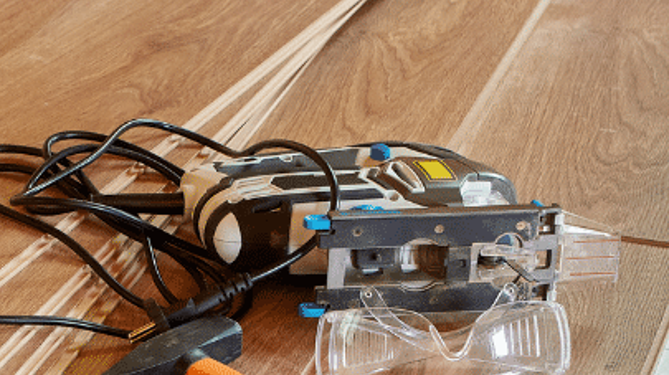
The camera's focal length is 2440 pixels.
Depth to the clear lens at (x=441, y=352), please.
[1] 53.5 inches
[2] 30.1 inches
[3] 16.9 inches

1

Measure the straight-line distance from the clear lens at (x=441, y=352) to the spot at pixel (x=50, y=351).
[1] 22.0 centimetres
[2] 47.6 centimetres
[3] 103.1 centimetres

1

